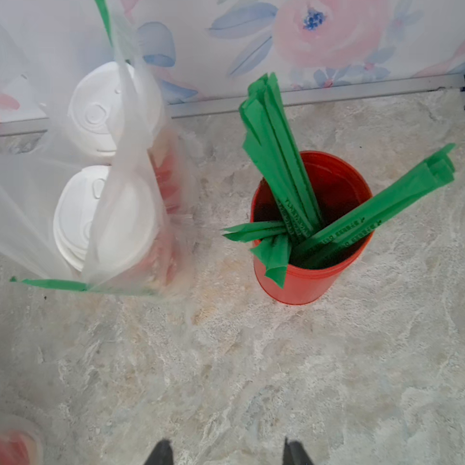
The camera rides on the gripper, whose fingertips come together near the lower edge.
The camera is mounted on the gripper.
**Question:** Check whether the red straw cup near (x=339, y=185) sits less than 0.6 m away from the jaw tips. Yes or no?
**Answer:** yes

